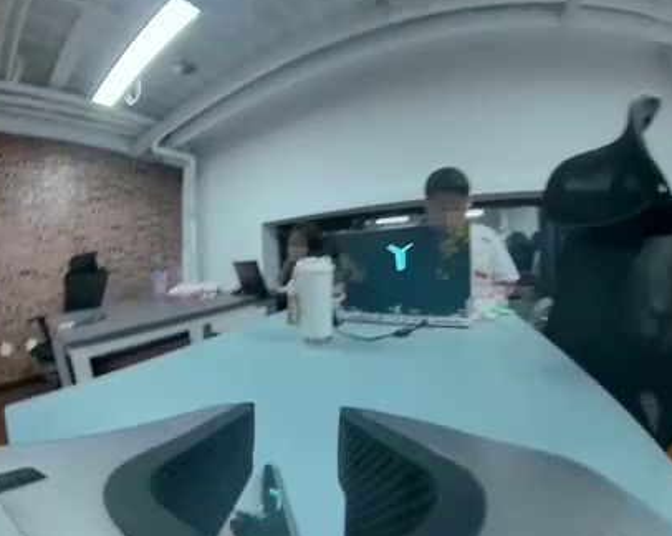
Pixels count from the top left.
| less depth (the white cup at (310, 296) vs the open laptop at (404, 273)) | the white cup |
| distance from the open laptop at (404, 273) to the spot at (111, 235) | 272.2 cm |
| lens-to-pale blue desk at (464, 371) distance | 38.6 cm |
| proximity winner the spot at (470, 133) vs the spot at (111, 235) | the spot at (470, 133) |
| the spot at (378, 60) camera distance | 176.9 cm |
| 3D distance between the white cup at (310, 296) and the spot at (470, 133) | 181.2 cm |
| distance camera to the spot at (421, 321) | 65.6 cm |
